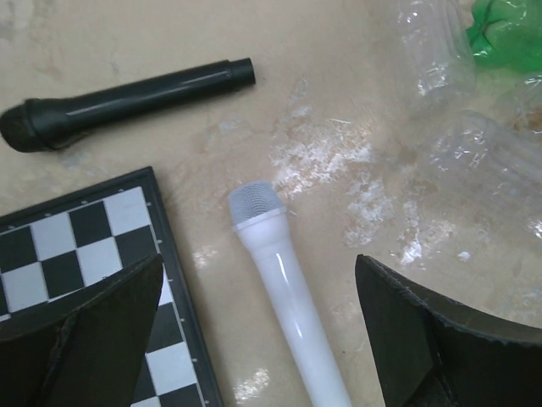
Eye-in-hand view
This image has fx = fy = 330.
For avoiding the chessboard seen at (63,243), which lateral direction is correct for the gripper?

right

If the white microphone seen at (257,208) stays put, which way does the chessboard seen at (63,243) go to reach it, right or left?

right

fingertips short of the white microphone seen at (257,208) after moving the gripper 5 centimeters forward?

yes

